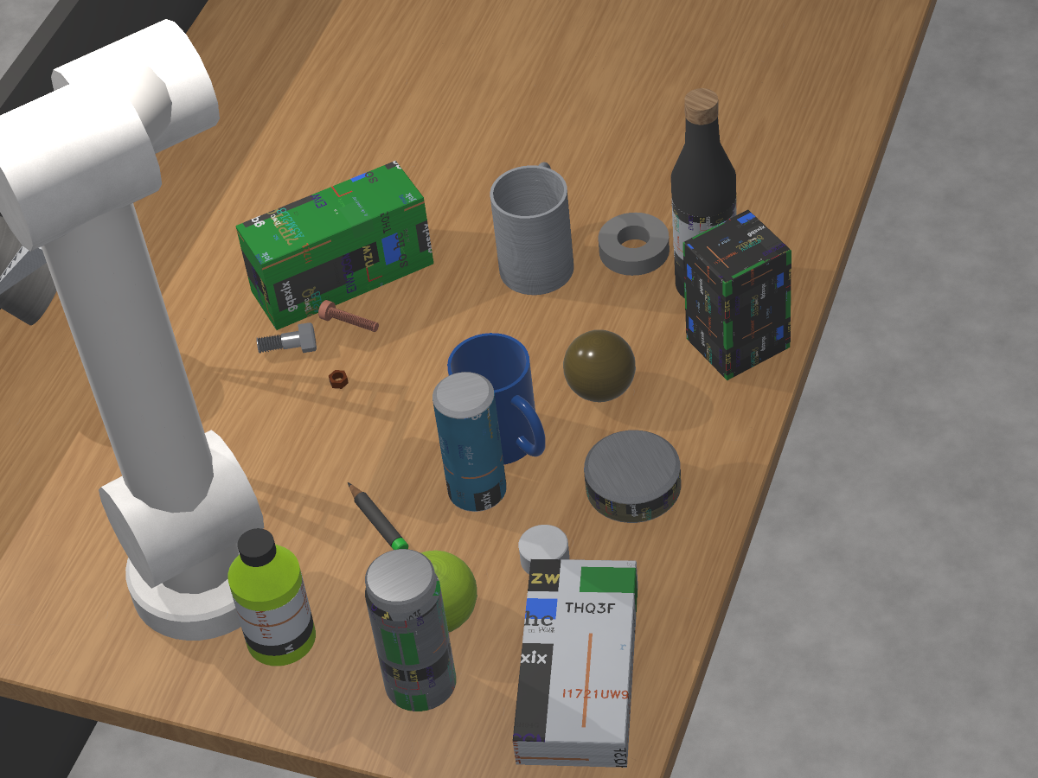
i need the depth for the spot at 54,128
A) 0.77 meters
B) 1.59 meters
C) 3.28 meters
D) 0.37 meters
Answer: B) 1.59 meters
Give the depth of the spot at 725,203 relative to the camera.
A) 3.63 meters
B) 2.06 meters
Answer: B) 2.06 meters
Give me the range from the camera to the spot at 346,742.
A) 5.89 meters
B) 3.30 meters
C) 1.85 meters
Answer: C) 1.85 meters
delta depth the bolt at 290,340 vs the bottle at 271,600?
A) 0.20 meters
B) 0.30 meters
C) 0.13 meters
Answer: B) 0.30 meters
